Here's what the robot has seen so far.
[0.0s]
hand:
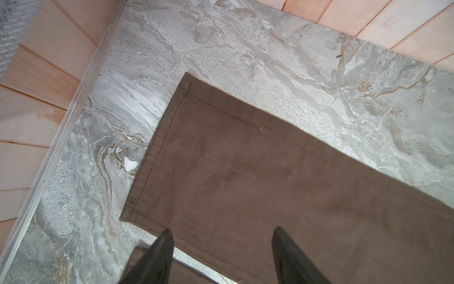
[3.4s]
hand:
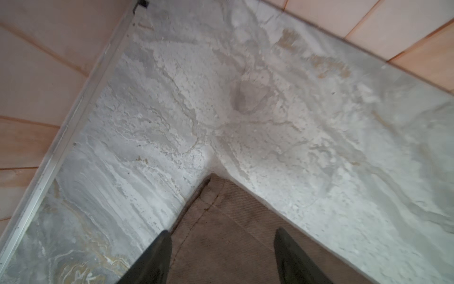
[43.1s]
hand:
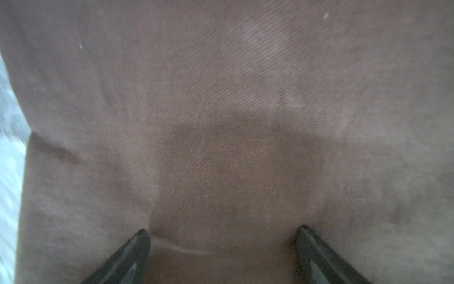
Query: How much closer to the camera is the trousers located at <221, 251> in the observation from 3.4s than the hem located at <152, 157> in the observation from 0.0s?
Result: 3.7 inches
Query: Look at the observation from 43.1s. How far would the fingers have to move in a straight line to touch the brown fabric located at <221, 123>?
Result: 2.5 inches
